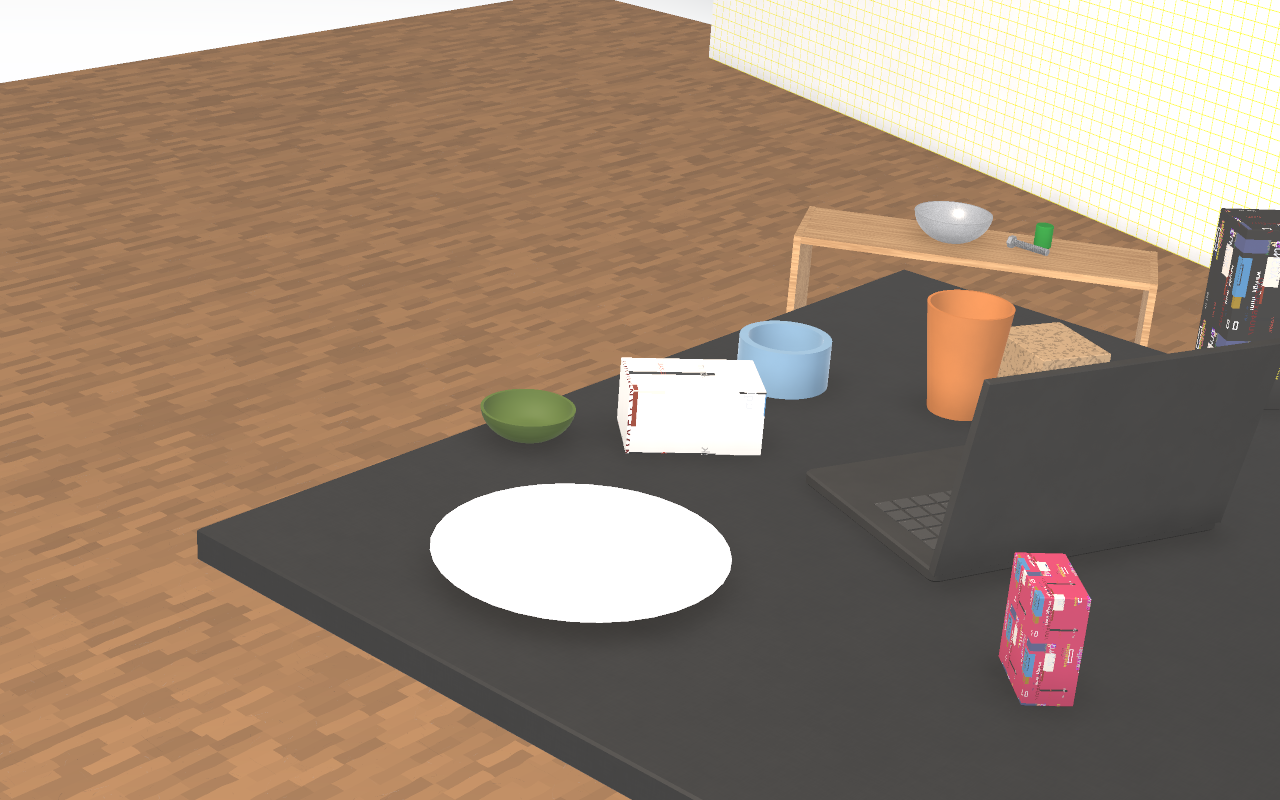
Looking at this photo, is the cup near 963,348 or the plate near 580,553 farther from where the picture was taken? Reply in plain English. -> Comparing the cup near 963,348 with the plate near 580,553, the object at greater depth is the cup.
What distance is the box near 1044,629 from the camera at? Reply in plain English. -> The box near 1044,629 lies at roughly 1.48 meters from the camera.
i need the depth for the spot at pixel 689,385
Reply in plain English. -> The scene depth at the spot at pixel 689,385 is 1.87 meters.
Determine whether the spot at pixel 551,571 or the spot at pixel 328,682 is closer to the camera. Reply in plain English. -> Of the two, the spot at pixel 551,571 and the spot at pixel 328,682, the one nearest the camera is the spot at pixel 551,571.
